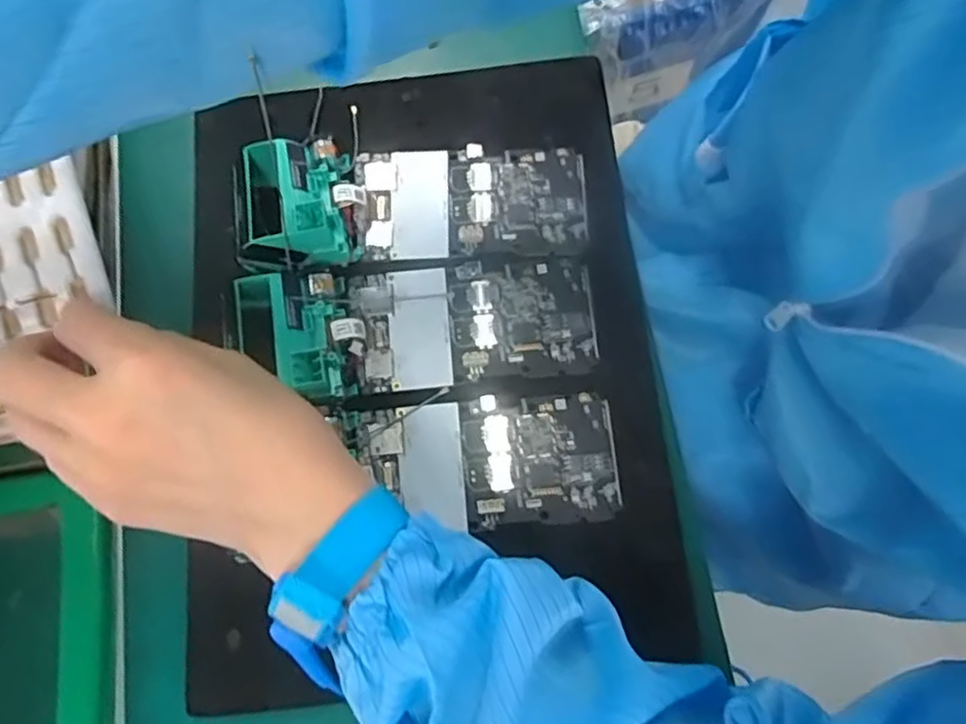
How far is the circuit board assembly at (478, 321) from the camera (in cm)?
35.7
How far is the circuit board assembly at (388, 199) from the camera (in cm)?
37.7
